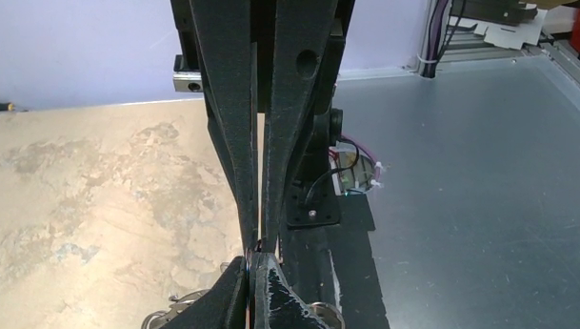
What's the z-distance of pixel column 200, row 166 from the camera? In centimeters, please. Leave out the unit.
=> 63.5
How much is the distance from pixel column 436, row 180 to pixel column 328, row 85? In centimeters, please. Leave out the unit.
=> 44.4
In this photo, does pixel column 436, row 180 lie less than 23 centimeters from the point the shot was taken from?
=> No
